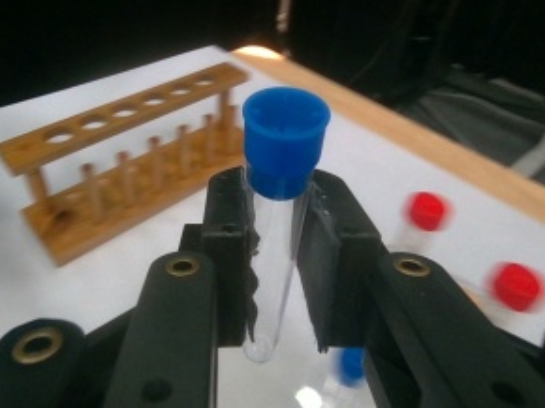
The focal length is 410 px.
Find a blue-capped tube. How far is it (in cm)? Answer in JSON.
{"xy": [286, 113], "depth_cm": 6.9}
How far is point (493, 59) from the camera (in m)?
1.947
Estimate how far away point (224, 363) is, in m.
0.274
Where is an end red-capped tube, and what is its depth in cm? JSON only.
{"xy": [519, 290], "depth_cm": 17.7}
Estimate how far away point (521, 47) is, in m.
1.853
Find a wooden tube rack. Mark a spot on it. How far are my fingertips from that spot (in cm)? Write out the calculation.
Where the fingertips would meet: at (264, 213), depth ≈ 11.2 cm
Wooden tube rack: at (76, 217), depth ≈ 34.8 cm
Ahead = object depth - fingertip depth = 34.8 - 11.2 = 23.6 cm
Right of the fingertips ≈ -14.2 cm
Down from the fingertips ≈ 2.1 cm
Distance = √(ahead² + right² + down²) = √(23.6² + (-14.2)² + 2.1²) = 27.6 cm
